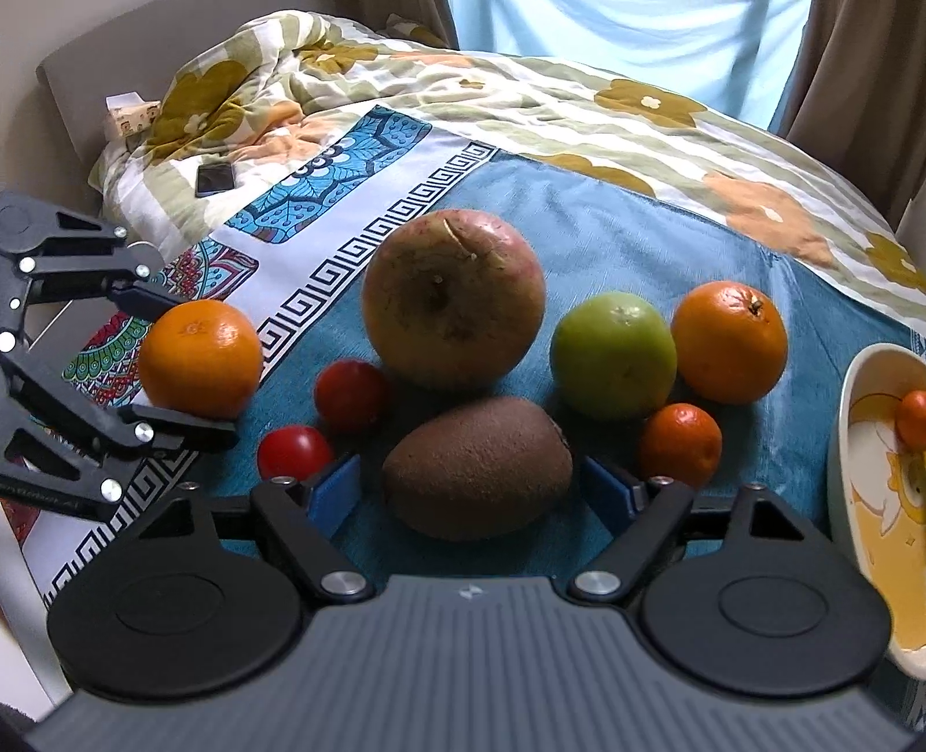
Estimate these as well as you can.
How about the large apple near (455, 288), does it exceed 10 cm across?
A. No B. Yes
A.
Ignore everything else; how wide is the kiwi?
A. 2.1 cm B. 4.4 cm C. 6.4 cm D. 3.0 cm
C.
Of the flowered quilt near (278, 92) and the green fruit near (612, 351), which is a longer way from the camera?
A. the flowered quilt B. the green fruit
A.
